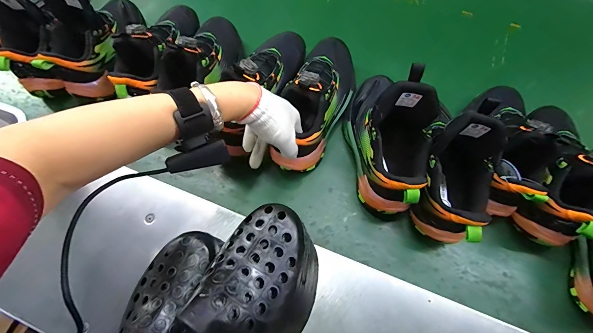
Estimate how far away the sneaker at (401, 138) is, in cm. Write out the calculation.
Edges: (385, 75), (385, 214)
True size across the view ≈ 20.9 cm
Apparent size = 214 - 75 = 139 px
Focal length ≈ 290 px
Depth = focal length × true size / apparent size = 290 × 20.9 / 139 = 43.6 cm
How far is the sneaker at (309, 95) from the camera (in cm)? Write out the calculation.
Edges: (341, 40), (281, 168)
True size across the view ≈ 23.1 cm
Apparent size = √((341 - 281)² + (168 - 40)²) = 141 px
Depth = focal length × true size / apparent size = 290 × 23.1 / 141 = 47.5 cm
